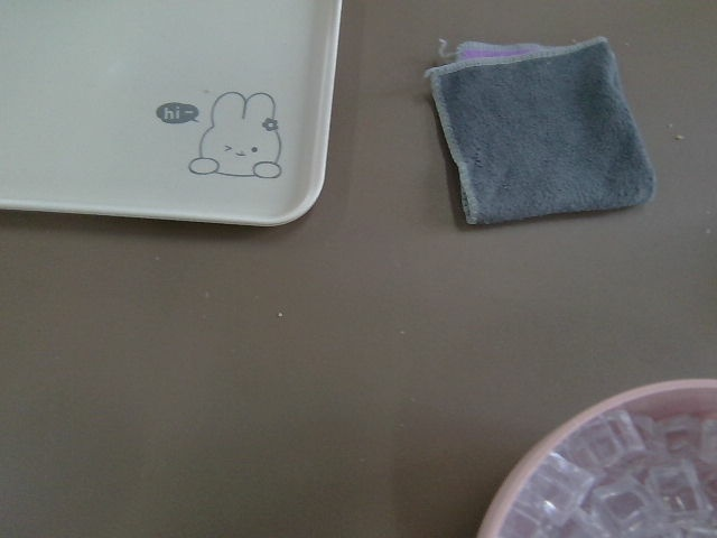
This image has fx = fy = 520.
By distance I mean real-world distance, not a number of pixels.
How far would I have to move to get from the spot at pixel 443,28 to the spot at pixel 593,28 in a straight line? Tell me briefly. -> Somewhere around 4.3 inches.
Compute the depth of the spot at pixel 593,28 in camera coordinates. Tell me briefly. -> 14.8 inches.
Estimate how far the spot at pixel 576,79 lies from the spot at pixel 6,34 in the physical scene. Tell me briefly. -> I'd say 15.8 inches.
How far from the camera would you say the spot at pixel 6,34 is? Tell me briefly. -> Close to 14.4 inches.
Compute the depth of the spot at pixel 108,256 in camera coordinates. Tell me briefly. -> Around 12.7 inches.
